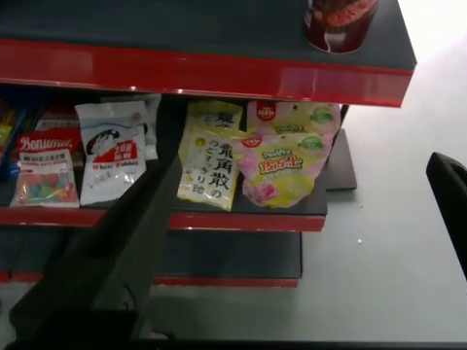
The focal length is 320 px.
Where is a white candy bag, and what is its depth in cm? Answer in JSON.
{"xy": [111, 121], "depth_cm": 69.6}
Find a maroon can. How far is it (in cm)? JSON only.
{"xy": [339, 18], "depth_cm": 28.6}
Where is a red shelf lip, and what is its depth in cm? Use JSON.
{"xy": [12, 61], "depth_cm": 29.9}
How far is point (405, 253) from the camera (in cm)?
120.9
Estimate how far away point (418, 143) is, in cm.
142.8
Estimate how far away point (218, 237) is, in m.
1.070
